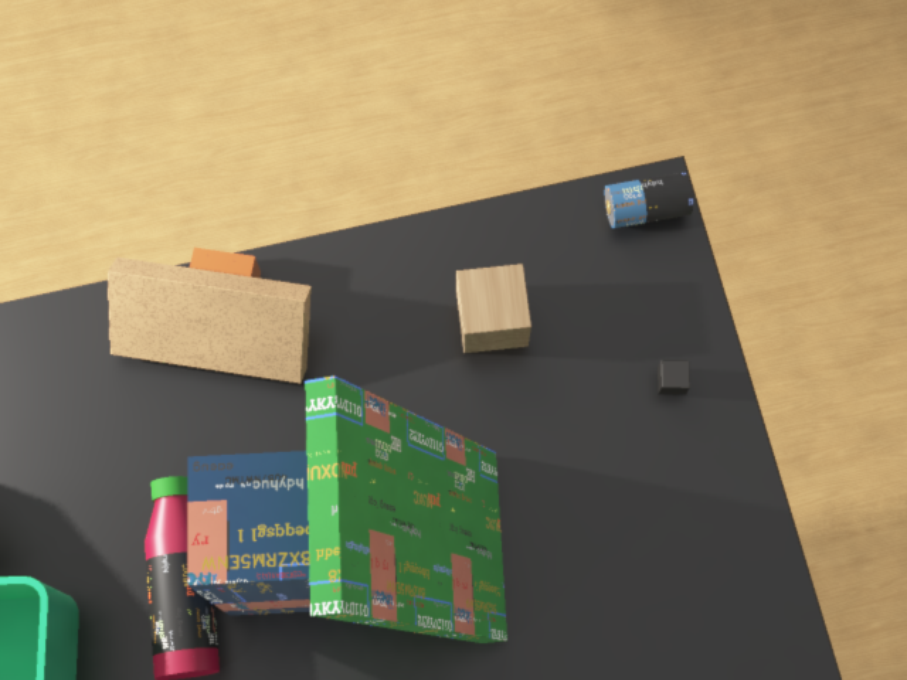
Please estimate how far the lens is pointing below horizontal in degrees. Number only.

73

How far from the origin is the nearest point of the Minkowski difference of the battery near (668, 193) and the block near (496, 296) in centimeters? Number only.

8.3

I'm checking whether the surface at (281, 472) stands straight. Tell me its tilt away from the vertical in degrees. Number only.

90

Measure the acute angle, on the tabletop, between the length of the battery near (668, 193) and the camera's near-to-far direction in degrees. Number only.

80

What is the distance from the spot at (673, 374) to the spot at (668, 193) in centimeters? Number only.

13.9

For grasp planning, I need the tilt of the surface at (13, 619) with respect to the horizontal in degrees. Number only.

0

